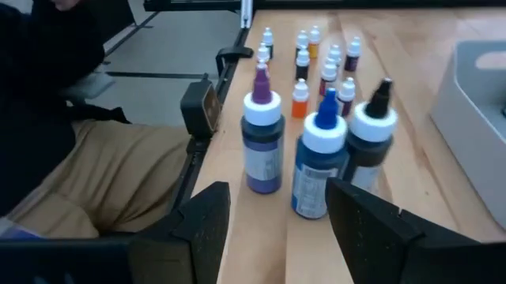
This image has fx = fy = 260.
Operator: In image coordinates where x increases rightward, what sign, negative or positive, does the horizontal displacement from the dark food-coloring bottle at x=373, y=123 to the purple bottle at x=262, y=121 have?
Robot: Negative
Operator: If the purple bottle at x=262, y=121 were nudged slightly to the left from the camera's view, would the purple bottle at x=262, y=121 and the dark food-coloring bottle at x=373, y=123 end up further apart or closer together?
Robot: Further apart
